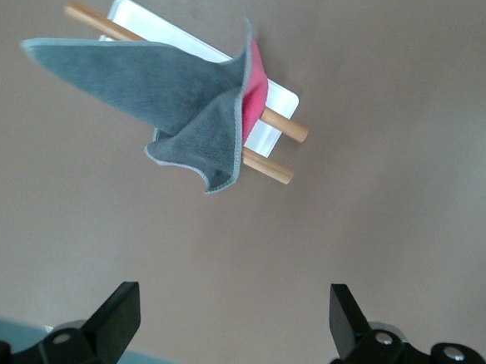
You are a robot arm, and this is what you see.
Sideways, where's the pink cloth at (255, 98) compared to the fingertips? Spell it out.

right: nine millimetres

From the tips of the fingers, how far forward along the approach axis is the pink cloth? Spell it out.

one hundred twenty-seven millimetres

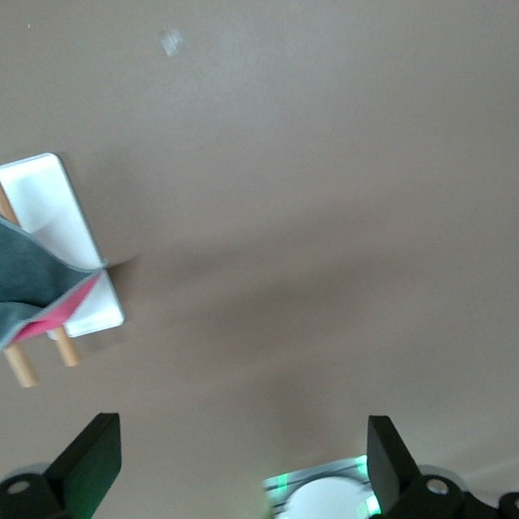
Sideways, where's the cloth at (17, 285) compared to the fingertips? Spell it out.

left: two hundred fifty-nine millimetres

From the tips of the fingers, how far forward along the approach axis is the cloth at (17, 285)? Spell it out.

two hundred seventy-seven millimetres

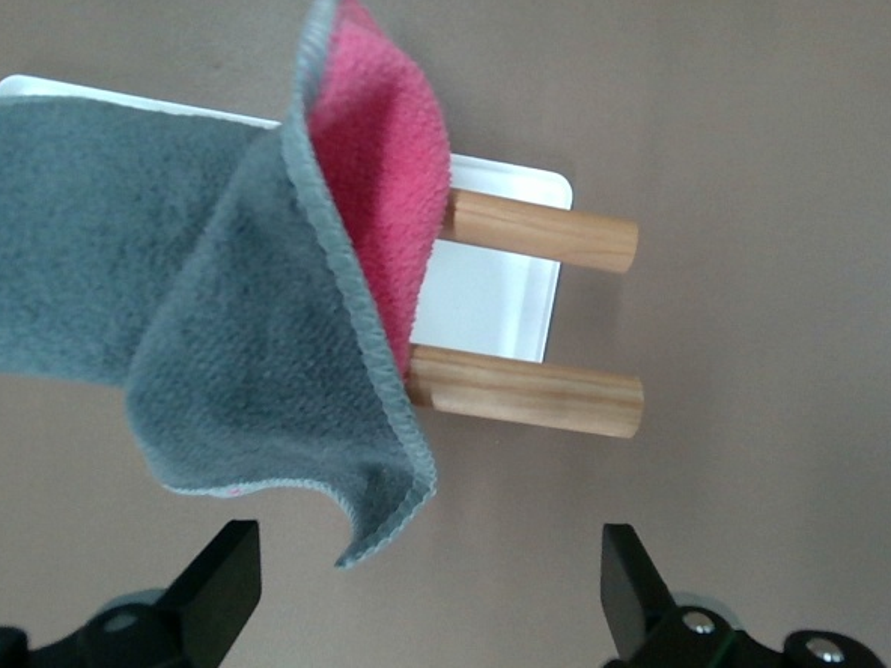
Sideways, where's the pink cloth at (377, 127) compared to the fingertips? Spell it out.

left: ten millimetres

